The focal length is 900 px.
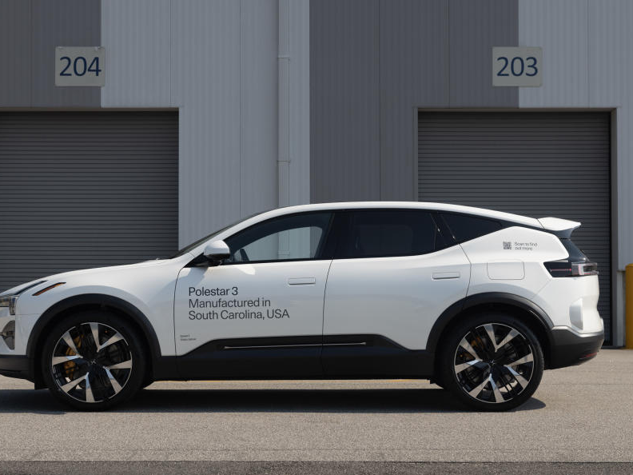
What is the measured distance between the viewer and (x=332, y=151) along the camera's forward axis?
47.3 ft

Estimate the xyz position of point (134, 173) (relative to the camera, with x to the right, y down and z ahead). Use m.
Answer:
(-3.03, -1.06, 14.87)

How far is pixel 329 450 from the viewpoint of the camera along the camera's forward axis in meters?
5.65

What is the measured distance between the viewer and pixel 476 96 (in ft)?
47.7

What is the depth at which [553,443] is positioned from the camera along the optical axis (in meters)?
5.89

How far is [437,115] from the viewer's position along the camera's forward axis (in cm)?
1497

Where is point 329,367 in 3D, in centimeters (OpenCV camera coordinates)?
(10, 103, 712)

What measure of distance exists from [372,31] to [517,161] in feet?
10.7

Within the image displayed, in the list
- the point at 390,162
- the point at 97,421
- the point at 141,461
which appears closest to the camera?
the point at 141,461

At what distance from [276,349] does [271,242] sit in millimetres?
853

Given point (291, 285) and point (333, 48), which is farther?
point (333, 48)

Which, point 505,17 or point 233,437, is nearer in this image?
point 233,437

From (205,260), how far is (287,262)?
66 centimetres

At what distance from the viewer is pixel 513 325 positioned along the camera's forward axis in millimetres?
7134

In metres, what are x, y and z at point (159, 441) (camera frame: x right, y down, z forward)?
(-1.04, 1.35, 5.94)

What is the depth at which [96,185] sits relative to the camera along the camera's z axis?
48.9 feet

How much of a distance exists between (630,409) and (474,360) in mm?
1405

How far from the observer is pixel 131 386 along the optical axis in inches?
280

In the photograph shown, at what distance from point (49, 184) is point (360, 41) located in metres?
5.67

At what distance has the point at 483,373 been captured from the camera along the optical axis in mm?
7146

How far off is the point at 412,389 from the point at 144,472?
14.0 ft

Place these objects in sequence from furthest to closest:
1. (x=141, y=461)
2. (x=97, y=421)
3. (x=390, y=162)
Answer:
(x=390, y=162) → (x=97, y=421) → (x=141, y=461)

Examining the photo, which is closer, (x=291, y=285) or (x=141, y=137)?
(x=291, y=285)
